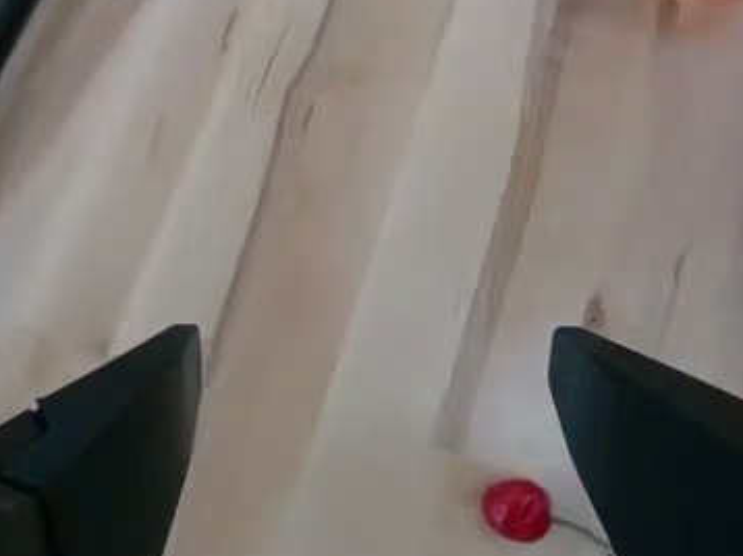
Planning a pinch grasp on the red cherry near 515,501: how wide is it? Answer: 0.9 inches
